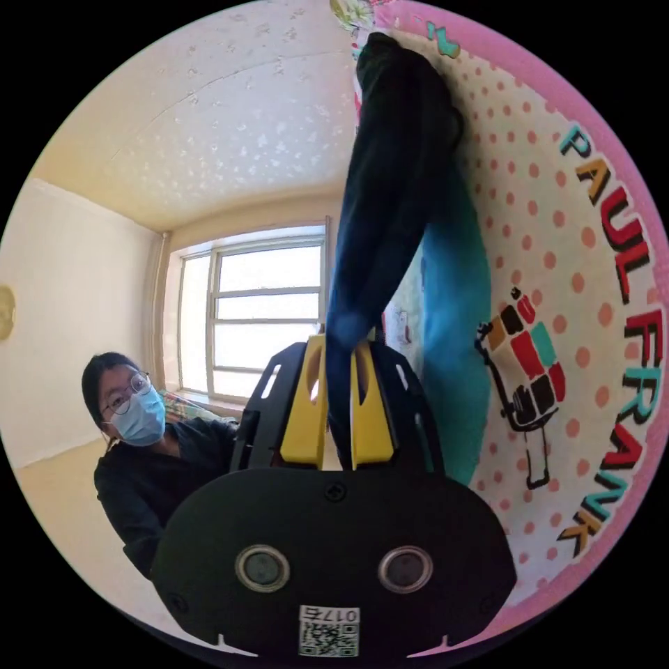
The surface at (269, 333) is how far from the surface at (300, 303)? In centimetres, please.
42 centimetres
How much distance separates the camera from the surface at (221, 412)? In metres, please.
1.62 metres
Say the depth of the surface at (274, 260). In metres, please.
1.84 metres
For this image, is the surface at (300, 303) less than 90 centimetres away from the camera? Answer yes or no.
no
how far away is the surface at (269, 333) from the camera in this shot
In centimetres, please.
183 centimetres
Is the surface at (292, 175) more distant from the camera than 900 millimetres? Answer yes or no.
yes
